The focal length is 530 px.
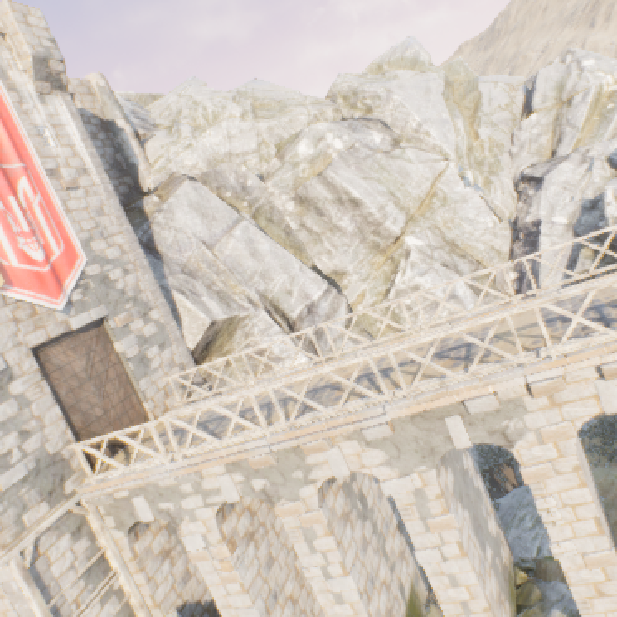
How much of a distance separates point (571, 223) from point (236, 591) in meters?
20.6

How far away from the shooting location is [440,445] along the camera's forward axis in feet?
38.3

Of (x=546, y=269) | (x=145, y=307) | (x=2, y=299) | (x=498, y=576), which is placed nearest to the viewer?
(x=498, y=576)

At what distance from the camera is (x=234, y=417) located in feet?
42.4

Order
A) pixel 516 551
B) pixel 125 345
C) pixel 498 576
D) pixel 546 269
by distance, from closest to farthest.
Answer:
pixel 498 576 < pixel 516 551 < pixel 125 345 < pixel 546 269

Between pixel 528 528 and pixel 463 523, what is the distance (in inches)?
202

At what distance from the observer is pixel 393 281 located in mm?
26542

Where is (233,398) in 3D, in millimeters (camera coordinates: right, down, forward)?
(-1696, 2041, 12760)

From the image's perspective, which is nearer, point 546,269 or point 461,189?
point 546,269

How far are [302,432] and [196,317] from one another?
11.1 meters

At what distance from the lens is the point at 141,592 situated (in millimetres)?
16076

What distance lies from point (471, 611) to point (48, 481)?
11014 millimetres

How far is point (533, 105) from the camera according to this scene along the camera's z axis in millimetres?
28744

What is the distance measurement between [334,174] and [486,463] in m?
15.6

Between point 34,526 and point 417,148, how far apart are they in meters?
23.9

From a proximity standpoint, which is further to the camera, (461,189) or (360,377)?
(461,189)

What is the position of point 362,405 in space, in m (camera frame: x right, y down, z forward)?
(1.22, 2.06, 11.70)

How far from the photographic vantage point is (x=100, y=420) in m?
17.0

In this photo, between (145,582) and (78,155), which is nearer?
(145,582)

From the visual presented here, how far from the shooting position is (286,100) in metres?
32.6

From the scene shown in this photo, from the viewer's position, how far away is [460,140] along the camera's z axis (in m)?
28.8

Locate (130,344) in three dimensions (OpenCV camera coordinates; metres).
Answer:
(-5.89, 1.10, 18.53)

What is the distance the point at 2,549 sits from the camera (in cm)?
1342
